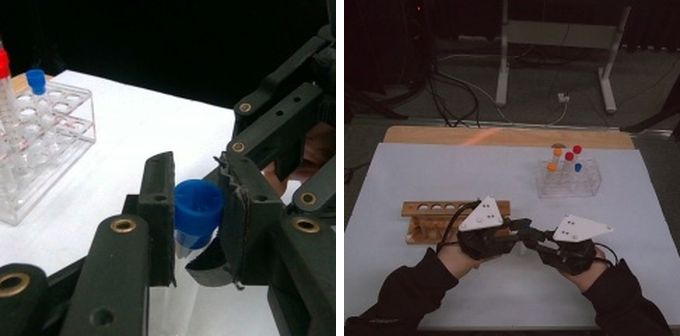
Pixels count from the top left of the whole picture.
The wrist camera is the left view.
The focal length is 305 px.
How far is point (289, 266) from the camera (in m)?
0.064
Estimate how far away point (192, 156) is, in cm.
39.0
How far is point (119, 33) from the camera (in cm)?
101.0
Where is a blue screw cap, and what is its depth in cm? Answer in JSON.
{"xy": [196, 210], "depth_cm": 9.7}
